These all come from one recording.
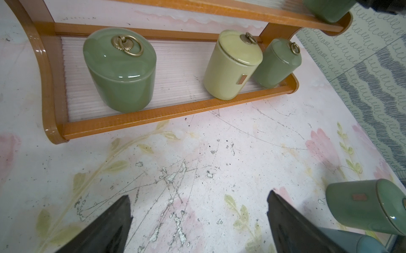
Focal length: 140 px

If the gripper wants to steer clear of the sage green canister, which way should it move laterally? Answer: right
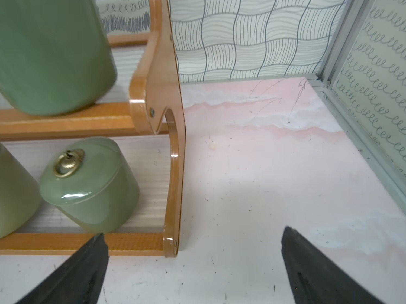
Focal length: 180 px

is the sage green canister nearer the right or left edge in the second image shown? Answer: left
